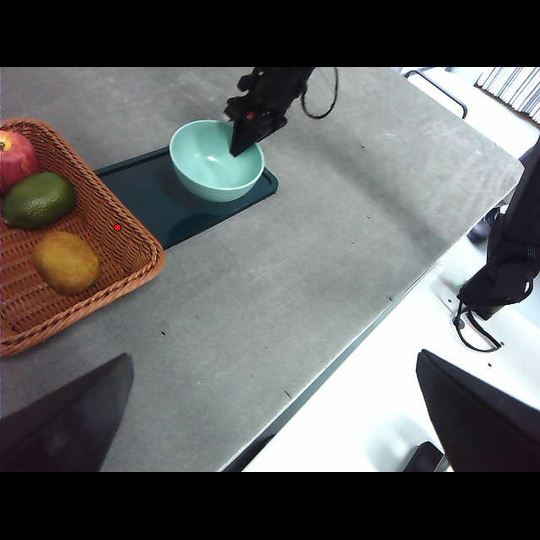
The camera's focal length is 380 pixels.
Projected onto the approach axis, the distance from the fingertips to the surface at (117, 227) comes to thirty-three centimetres.
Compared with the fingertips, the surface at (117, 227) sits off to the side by nineteen centimetres to the left.
